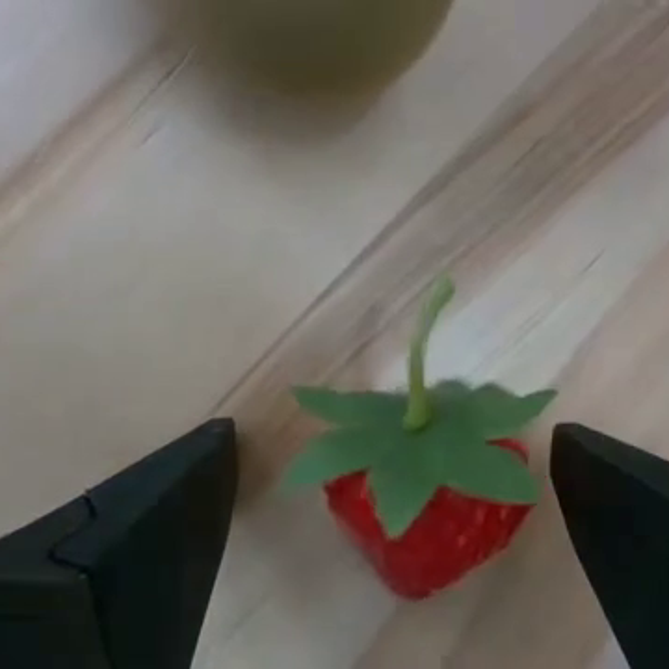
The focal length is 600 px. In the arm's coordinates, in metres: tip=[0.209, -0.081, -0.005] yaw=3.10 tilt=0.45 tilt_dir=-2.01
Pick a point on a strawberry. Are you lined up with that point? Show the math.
Strawberry: at (417, 461)
Spot straight below the gripper: (397, 445)
Offset right in the image ≈ -0.002 m
Offset up in the image ≈ 0.000 m
Image right, in the arm's axes = (cos(yaw), sin(yaw)) = (cos(3.10), sin(3.10)) = (-0.999, 0.042)
Image up, in the arm's axes = (-sin(yaw), cos(yaw)) = (-0.042, -0.999)
Move = offset right × image right + offset up × image up = -0.002 × (-0.999, 0.042) + 0.000 × (-0.042, -0.999) = (0.002, 0.000) m
New position = tip + move = (0.209, -0.081) + (0.002, 0.000) = (0.211, -0.081) m
Distance to move = √(0.002² + 0.000²) = 0.002 m
Lined up (within 0.02 m)? 0.002 < 0.02, so yes
